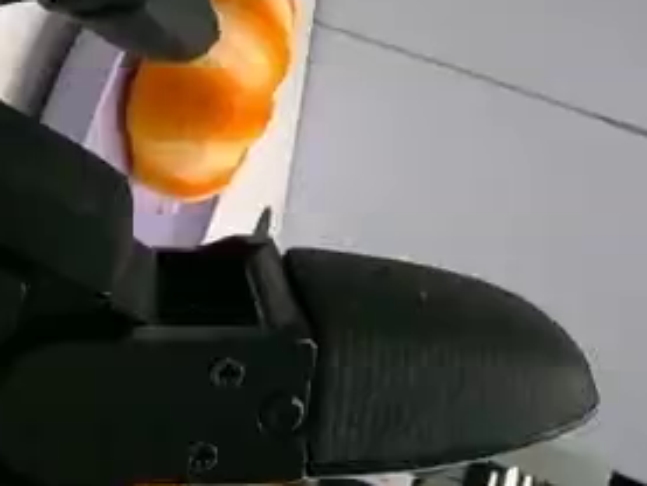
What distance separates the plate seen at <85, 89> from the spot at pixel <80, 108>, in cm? 0.7cm.
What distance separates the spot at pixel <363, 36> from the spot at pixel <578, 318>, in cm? 28.4cm.
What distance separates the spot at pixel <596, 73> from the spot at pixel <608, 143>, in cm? 5.5cm.
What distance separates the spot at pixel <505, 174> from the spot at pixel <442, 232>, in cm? 7.7cm.
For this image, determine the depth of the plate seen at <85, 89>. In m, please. 0.285m.
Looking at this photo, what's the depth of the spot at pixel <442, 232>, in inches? 28.7in.
